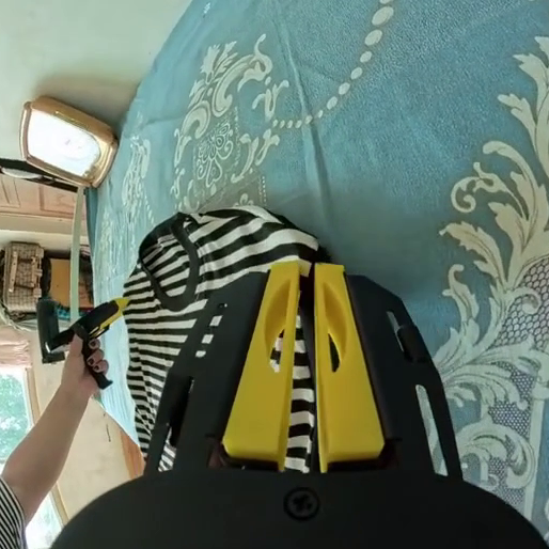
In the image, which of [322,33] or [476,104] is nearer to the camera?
[476,104]

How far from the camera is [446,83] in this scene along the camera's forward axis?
11.1 cm

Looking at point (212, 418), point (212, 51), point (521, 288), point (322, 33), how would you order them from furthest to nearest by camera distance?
point (212, 51)
point (322, 33)
point (521, 288)
point (212, 418)

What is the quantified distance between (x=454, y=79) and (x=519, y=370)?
13.4cm

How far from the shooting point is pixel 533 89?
0.079 m

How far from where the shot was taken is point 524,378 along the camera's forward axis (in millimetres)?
86

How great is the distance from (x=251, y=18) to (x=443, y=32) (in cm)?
23.6

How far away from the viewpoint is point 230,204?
26.1 centimetres

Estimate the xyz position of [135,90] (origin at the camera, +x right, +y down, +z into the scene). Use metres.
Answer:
(-0.367, -0.465, 0.639)

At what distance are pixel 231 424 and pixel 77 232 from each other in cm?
105.9

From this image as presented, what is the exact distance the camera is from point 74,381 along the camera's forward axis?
16.51 inches

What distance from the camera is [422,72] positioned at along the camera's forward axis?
121mm

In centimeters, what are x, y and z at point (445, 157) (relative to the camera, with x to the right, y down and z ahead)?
(7.7, -5.3, 11.5)

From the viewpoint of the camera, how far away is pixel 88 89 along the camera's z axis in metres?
0.591

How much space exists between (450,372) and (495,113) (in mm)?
116

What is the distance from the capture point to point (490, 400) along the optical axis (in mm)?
96

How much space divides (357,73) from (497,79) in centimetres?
8.7

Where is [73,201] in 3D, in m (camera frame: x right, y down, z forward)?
(-1.053, -0.372, 1.340)

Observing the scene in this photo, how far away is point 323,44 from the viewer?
177 mm

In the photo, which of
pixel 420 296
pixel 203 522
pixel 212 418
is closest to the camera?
pixel 203 522

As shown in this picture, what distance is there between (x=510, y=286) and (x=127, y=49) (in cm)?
77.3

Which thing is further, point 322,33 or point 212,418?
point 322,33

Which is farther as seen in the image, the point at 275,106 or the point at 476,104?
the point at 275,106
